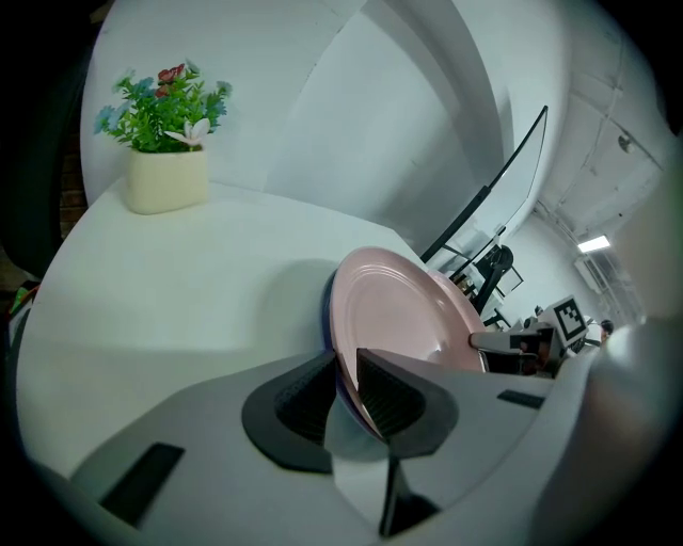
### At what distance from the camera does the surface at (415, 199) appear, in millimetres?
About 828 millimetres from the camera.

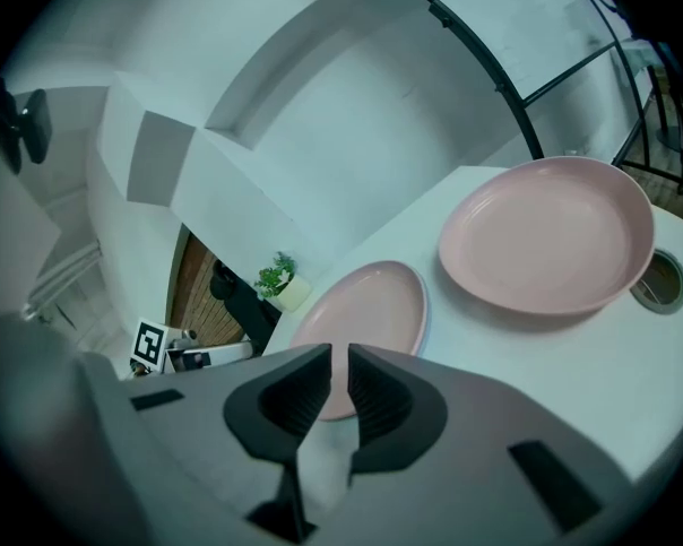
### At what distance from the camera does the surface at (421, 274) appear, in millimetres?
About 254 millimetres from the camera.

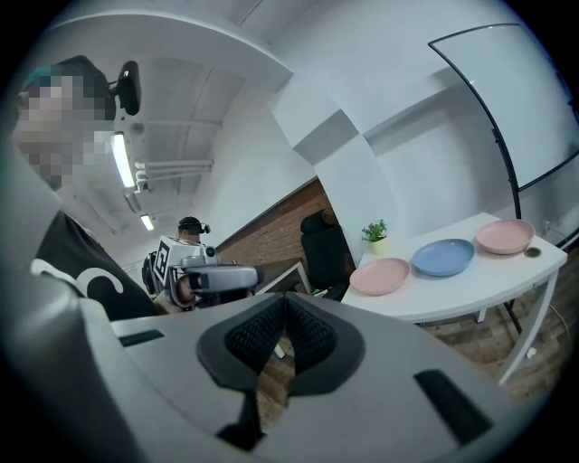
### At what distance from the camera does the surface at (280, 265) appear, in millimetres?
About 1631 millimetres from the camera.

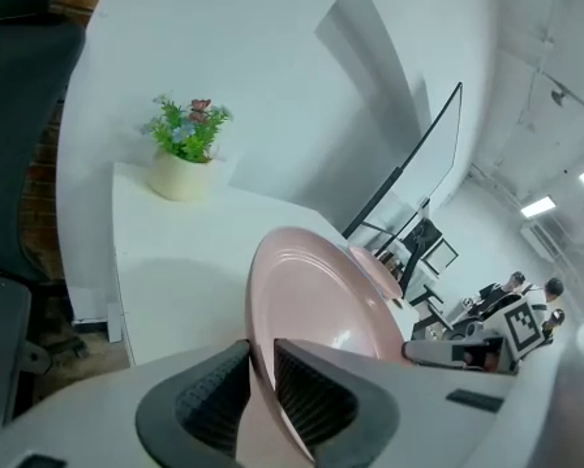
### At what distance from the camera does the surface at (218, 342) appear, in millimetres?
About 177 millimetres from the camera.

